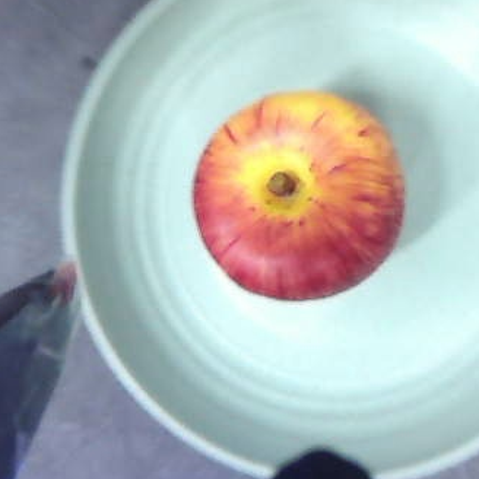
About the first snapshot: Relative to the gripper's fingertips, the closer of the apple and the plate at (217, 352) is the apple.
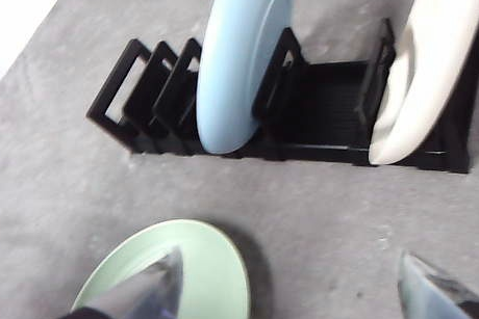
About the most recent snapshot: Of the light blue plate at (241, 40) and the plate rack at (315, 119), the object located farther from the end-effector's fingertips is the plate rack.
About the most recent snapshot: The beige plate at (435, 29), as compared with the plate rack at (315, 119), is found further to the right in the image.
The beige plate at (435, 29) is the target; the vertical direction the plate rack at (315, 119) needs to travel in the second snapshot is up.
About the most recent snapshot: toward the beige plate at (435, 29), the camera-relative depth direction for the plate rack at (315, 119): closer
